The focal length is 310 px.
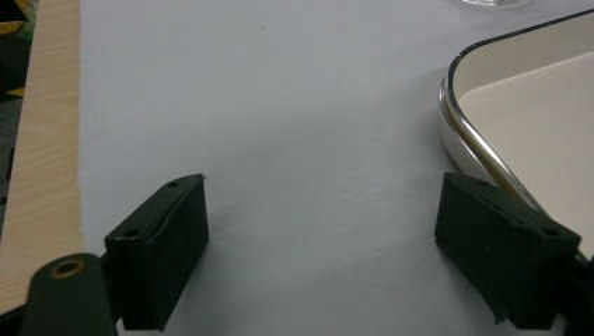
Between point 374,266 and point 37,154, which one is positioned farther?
point 37,154

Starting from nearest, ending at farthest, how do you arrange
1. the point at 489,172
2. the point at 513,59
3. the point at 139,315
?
1. the point at 139,315
2. the point at 489,172
3. the point at 513,59

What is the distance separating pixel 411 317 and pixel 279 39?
0.14 meters

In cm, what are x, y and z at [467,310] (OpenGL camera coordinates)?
(5.5, -4.6, -9.8)

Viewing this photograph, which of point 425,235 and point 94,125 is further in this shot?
point 94,125

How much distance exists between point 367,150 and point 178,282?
0.09 metres

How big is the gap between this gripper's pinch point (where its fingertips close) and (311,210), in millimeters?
10

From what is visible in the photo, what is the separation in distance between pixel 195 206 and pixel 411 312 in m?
0.08

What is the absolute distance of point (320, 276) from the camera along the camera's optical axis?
105mm

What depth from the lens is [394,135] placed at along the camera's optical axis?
0.13 metres

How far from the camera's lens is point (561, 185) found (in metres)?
0.12

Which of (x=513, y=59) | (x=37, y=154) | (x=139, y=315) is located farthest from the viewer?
(x=37, y=154)

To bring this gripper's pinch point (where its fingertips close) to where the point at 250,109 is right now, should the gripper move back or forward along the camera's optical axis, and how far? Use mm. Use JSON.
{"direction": "forward", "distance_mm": 28}

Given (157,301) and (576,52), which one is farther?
(576,52)

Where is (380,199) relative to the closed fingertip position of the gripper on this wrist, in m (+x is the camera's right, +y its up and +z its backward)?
(0.023, -0.005, -0.004)

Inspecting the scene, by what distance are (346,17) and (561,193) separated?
0.436 ft

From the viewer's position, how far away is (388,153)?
128mm

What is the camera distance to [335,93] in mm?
145

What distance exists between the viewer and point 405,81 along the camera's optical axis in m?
0.15

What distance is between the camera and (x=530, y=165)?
0.12 metres

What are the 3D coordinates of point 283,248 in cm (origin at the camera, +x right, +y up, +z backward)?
(-0.5, -2.9, -11.0)

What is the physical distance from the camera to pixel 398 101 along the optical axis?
0.14 meters

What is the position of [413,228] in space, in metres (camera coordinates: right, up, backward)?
(0.043, -0.022, -0.112)

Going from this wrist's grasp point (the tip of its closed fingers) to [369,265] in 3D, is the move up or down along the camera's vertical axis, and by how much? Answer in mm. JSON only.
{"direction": "down", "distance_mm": 26}

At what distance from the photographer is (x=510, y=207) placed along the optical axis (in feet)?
0.22

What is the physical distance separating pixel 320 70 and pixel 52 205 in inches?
5.51

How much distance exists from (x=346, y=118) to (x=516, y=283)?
3.58 inches
